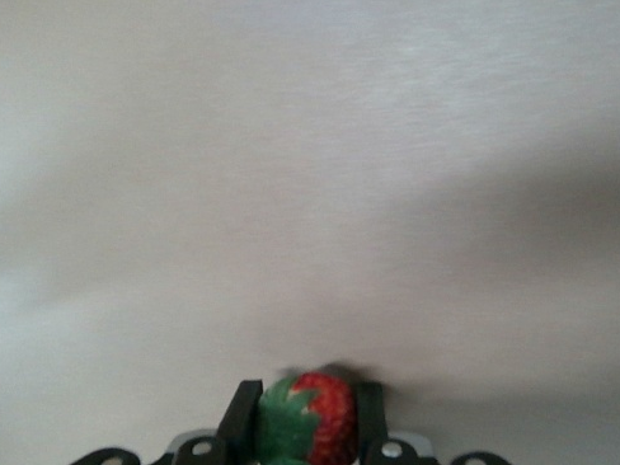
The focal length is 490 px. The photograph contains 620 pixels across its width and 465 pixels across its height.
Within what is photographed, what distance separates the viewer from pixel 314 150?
14.3cm

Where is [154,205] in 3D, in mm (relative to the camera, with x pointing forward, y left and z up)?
(176, 54, 10)

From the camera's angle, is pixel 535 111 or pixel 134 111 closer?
pixel 535 111

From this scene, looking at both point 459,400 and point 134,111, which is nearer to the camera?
point 459,400

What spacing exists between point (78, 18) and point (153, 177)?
0.062 metres

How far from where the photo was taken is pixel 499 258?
0.404 ft

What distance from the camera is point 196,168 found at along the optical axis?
164 mm

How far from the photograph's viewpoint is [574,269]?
0.116 m

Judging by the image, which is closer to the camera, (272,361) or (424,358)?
(424,358)

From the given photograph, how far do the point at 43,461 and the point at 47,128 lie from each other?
160 mm

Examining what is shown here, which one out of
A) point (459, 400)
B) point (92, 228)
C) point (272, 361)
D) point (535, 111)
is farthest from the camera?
point (92, 228)

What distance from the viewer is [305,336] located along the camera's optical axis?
15.6cm

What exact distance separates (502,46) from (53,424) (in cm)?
24.2

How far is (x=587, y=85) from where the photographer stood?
0.107 meters

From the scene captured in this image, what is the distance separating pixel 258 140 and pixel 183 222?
0.138 feet

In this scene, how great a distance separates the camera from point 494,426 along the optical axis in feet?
0.436

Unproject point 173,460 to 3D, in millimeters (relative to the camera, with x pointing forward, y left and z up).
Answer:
(119, 32, -54)

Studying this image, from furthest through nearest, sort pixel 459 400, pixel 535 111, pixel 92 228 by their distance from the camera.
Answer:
pixel 92 228, pixel 459 400, pixel 535 111

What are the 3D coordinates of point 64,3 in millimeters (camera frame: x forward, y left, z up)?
(178, 86, 81)

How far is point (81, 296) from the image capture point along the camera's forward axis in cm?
20.5

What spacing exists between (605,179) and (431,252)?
0.046 m

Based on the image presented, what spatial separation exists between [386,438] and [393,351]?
0.088 ft

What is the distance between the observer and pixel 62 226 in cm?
20.2
